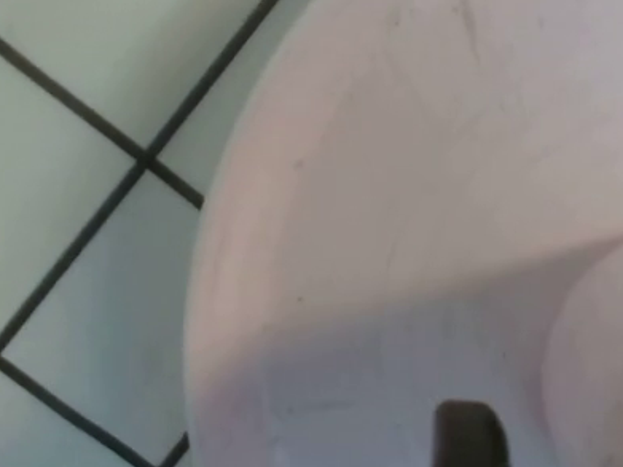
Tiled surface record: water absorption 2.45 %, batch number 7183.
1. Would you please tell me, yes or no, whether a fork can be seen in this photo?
No, no fork visible.
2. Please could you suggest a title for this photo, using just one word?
Plate
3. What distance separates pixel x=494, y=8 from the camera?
18.1 centimetres
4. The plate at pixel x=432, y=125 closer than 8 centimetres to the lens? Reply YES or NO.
NO
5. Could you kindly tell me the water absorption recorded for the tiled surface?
The recorded water absorption of the tiled surface is 2.45 %.
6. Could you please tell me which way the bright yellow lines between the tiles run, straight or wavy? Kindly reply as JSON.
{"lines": "straight", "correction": "The lines between the tiles are dark, not bright yellow."}
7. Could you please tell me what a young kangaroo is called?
A young kangaroo is called a joey.
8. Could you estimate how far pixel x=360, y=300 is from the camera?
19.0 centimetres
